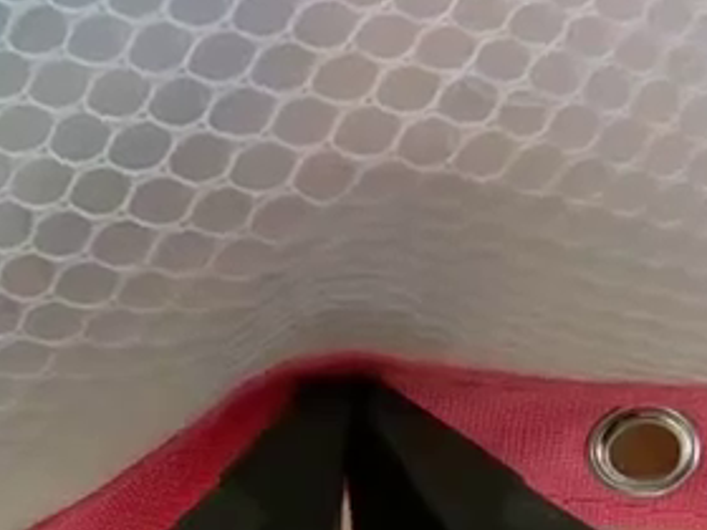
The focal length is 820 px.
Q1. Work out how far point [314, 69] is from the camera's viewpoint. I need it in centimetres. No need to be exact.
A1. About 9 centimetres

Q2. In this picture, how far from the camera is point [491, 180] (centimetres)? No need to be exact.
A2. About 10 centimetres

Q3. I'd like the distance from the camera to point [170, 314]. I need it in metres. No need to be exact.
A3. About 0.10 metres

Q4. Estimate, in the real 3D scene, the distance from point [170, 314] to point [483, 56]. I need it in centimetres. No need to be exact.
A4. About 5 centimetres

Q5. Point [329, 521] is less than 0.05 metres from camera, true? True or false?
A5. False

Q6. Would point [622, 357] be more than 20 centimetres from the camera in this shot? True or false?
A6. False

